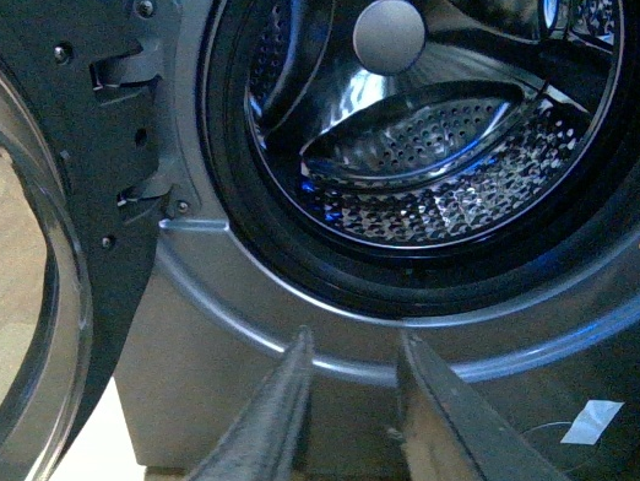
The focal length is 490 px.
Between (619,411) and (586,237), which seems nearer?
(586,237)

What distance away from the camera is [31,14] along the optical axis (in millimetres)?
235

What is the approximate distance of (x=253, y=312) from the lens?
47.3 cm

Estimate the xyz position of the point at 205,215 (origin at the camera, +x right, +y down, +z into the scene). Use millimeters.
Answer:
(-98, -21, 417)

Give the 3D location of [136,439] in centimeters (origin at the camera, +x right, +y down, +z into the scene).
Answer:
(-22.4, 24.4, 58.2)

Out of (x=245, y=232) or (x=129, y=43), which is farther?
(x=245, y=232)

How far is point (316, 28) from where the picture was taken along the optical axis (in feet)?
2.45

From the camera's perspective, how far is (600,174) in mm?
438

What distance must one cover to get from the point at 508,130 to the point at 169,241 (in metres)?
0.54

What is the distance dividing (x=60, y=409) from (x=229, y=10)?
0.27 meters

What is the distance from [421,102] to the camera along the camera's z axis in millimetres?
823

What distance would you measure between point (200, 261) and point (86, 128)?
17.8 centimetres

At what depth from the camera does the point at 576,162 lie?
1.528ft

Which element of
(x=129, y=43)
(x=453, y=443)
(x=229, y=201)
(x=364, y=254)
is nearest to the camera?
(x=453, y=443)

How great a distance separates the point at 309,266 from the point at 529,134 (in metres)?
0.43

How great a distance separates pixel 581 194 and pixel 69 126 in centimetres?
42.6

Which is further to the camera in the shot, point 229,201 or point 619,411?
point 619,411

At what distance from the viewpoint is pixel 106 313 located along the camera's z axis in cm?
34.2

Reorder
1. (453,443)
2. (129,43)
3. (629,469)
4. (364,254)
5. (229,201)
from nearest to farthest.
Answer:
(453,443) < (129,43) < (229,201) < (364,254) < (629,469)

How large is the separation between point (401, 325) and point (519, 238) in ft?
0.48

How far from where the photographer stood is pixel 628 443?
1.890 ft

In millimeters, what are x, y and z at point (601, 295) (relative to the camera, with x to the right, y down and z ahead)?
(261, 51, 459)

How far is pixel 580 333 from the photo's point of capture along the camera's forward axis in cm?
48.1
